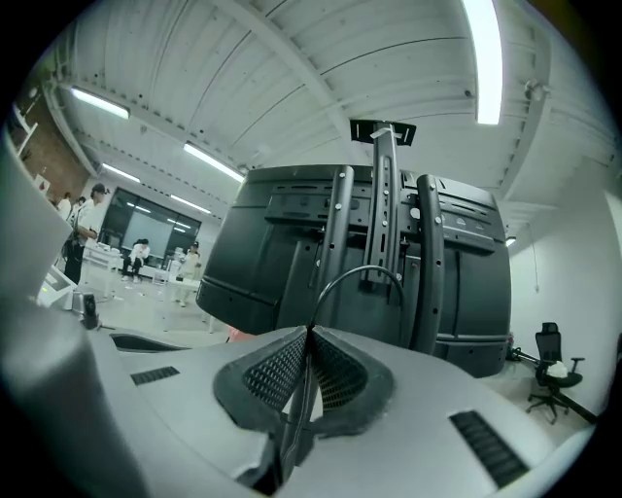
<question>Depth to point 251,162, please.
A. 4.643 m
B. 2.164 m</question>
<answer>B</answer>
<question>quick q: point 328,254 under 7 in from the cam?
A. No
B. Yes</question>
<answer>A</answer>
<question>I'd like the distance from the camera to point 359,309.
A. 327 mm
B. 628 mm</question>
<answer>A</answer>
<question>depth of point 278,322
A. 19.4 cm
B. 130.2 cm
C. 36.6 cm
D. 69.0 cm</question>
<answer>C</answer>
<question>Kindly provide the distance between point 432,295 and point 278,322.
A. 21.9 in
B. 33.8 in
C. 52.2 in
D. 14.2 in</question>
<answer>D</answer>
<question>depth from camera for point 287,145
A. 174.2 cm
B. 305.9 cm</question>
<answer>A</answer>
